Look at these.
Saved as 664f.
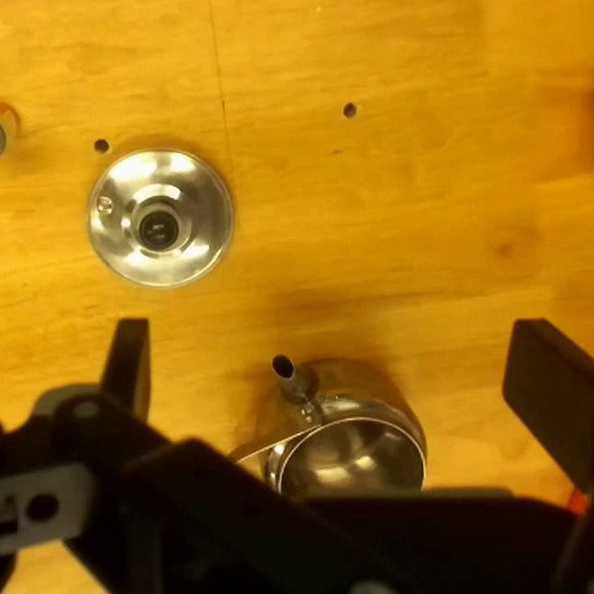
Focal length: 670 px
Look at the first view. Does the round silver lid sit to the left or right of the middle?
Left.
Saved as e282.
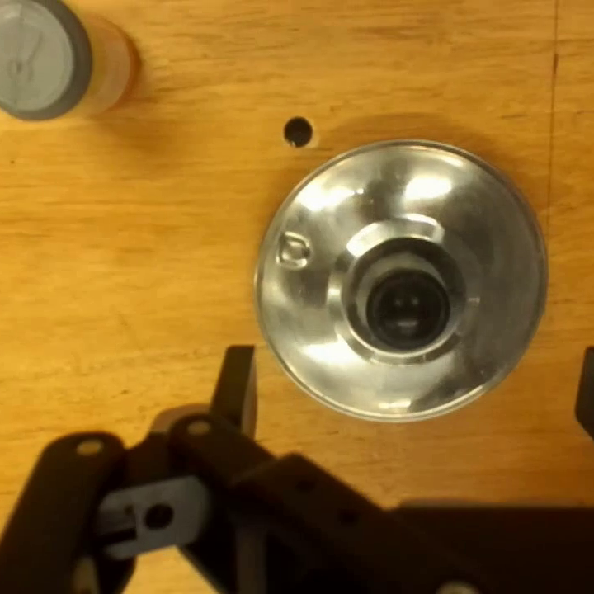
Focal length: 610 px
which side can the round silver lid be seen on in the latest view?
Right.
